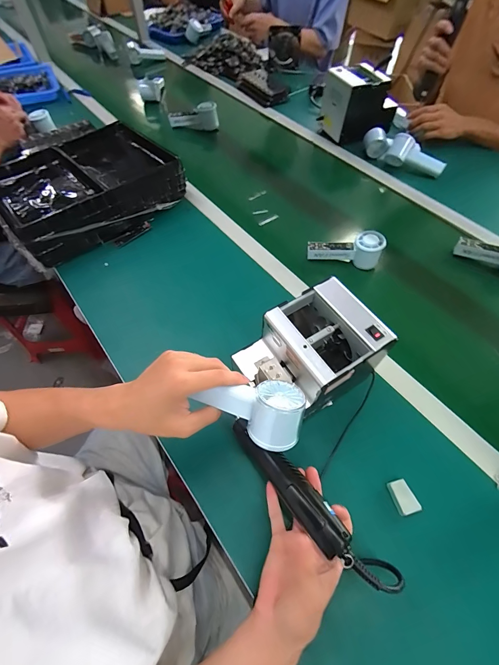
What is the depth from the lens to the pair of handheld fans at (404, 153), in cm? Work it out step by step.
Edge pixels: (362, 140), (446, 164)
True span across the view ≈ 23.4 cm
Apparent span = √((446 - 362)² + (164 - 140)²) = 87 px
Focal length ≈ 300 px
Distance = focal length · true span / apparent span = 300 · 23.4 / 87 = 80.7 cm
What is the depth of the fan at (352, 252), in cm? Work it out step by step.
Edge pixels: (307, 247), (386, 247)
True span across the view ≈ 16.5 cm
Apparent span = 386 - 307 = 79 px
Distance = focal length · true span / apparent span = 300 · 16.5 / 79 = 62.7 cm
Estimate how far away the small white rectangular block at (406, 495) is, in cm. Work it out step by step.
Edge pixels: (395, 480), (412, 514)
True span across the view ≈ 5.2 cm
Apparent span = √((412 - 395)² + (514 - 480)²) = 38 px
Distance = focal length · true span / apparent span = 300 · 5.2 / 38 = 41.1 cm
